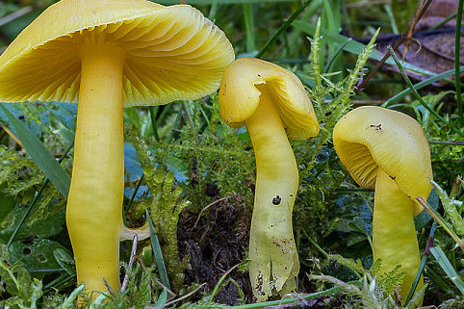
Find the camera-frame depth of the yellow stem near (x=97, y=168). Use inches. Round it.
7 inches
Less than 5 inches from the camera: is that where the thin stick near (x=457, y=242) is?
no
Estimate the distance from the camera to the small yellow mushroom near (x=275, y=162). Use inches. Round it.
7 inches
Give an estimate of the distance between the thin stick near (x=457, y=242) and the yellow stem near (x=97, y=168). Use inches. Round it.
3 inches
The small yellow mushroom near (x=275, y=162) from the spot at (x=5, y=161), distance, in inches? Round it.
3 inches
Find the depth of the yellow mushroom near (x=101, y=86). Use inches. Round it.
7 inches
